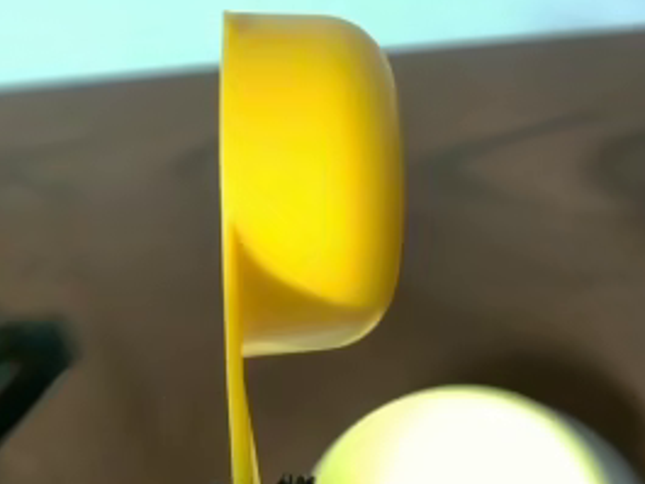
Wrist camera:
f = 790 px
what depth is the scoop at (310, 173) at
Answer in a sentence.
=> The scoop at (310, 173) sits 11.0 cm from the camera.
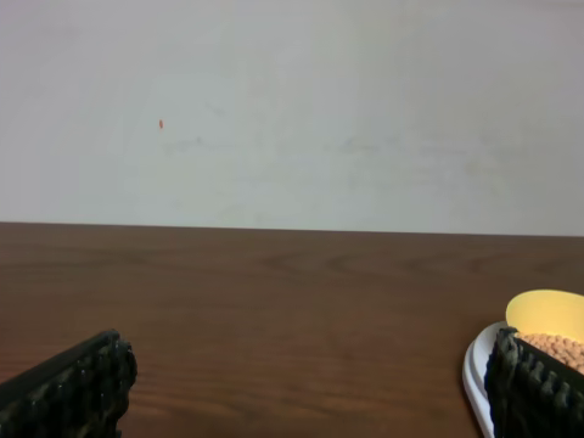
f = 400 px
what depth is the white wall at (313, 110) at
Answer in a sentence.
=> The white wall at (313, 110) sits 57.7 cm from the camera.
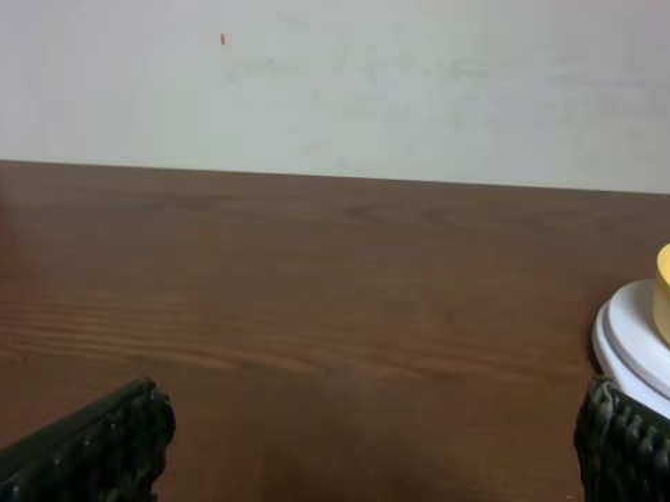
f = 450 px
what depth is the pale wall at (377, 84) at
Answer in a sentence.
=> The pale wall at (377, 84) sits 55.4 cm from the camera.
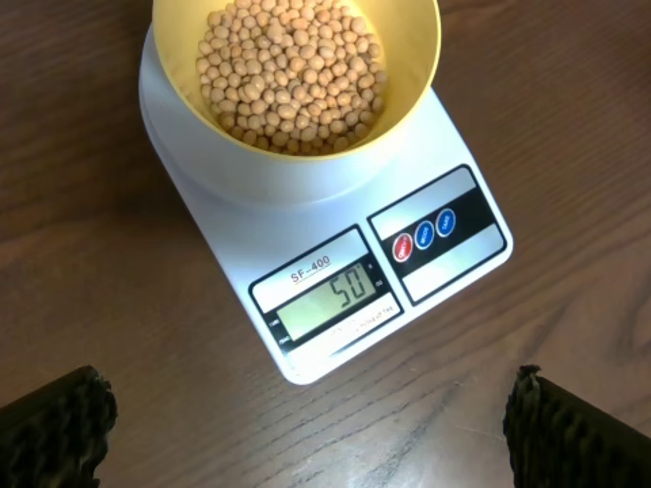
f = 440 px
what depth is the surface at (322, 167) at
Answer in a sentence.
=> The surface at (322, 167) sits 21.3 cm from the camera.
